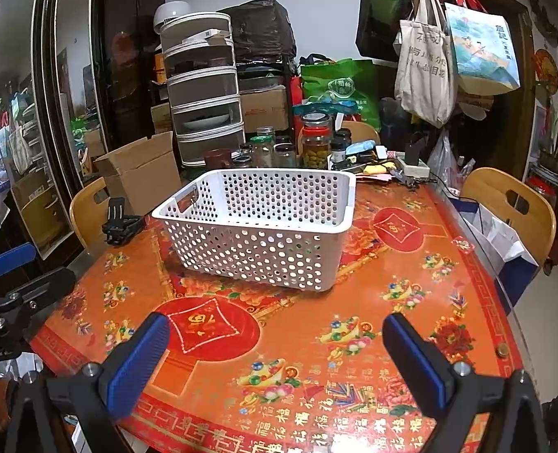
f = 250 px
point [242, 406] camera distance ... 8.7 in
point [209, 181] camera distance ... 19.8 in
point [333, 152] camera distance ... 30.0 in
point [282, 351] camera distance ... 11.1 in
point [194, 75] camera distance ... 24.3 in
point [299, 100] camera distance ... 45.1 in
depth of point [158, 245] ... 19.8 in
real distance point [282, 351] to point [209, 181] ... 14.2 in
